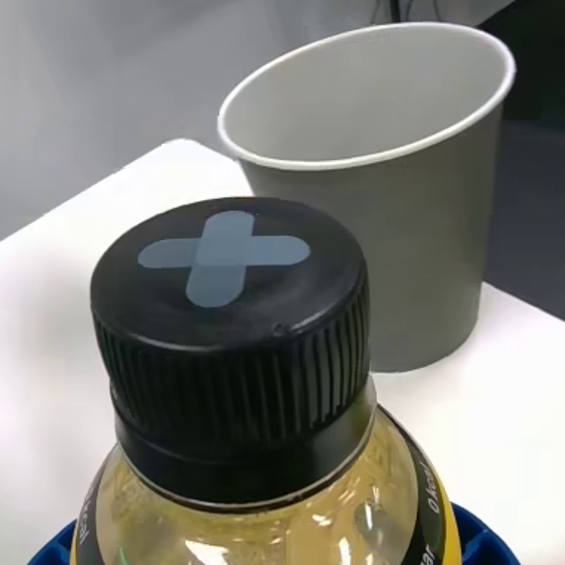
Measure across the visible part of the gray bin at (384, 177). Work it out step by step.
Physical size ≈ 23.2 cm
Edges: (326, 39), (483, 272)
Size in pixels = √((483 - 326)² + (272 - 39)²) = 281 px
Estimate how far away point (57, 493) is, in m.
0.52
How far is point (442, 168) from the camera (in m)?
0.36
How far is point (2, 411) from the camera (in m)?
0.61
